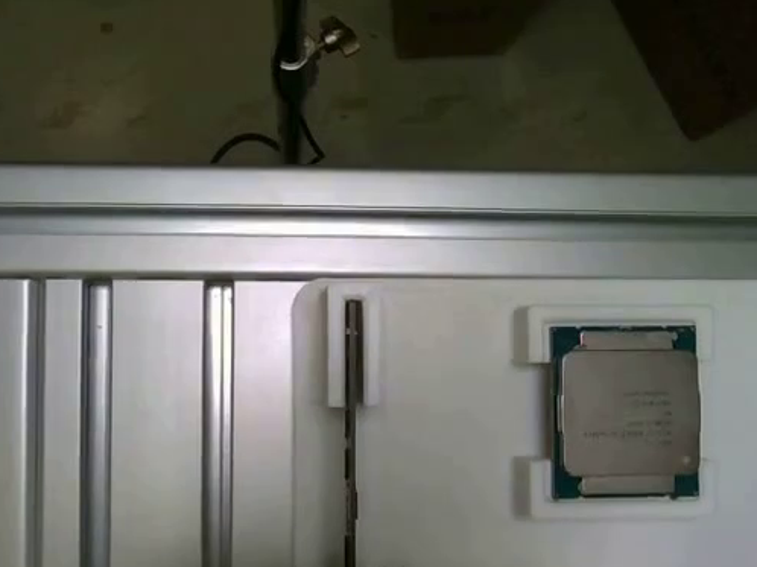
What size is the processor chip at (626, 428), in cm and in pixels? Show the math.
Actual size ≈ 4.9 cm
Opposite edges: (625, 328), (627, 494)
Size in the image = √((627 − 625)² + (494 − 328)²) = 166 px
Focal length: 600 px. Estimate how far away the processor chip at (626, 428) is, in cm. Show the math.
Distance from the camera = focal length × actual size ÷ size in the image = 600 × 4.9 ÷ 166 = 17.7 cm
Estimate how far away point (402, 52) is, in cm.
104.9
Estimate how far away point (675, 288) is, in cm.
18.9
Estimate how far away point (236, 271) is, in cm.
19.1
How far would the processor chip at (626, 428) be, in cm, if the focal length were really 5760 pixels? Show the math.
Distance from the camera = focal length × actual size ÷ size in the image = 5760 × 4.9 ÷ 166 = 170.0 cm
